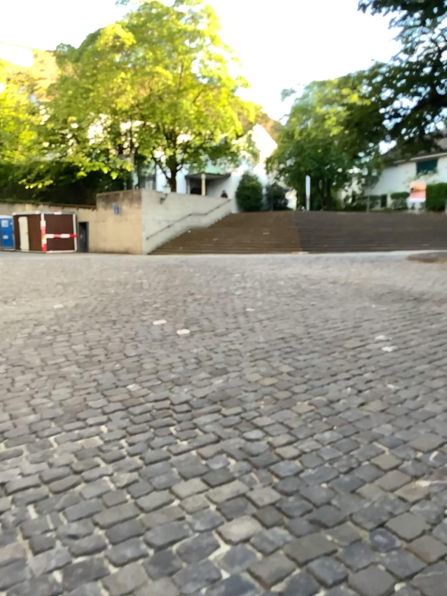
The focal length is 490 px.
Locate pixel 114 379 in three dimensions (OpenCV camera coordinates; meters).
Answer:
(-0.85, 0.69, 3.83)

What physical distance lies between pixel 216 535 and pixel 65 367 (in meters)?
2.50

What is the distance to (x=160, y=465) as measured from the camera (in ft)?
8.37

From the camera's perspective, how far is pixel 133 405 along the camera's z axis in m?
3.35

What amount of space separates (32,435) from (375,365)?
8.62 ft

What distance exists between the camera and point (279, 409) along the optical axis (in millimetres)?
3229

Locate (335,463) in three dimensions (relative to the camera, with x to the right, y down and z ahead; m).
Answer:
(0.59, 0.90, 2.55)

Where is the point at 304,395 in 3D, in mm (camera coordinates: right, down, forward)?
(582, 737, 3453)

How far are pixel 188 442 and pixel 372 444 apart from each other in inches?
40.8

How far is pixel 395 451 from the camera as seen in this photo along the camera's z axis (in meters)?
2.64

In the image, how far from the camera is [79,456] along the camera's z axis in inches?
104

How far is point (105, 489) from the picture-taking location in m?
2.32

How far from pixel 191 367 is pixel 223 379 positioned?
38 cm

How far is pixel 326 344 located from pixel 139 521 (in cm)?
295

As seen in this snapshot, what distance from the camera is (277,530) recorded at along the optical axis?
2014mm

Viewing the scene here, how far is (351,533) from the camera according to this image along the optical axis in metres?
2.00

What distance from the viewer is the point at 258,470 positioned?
2.49 meters
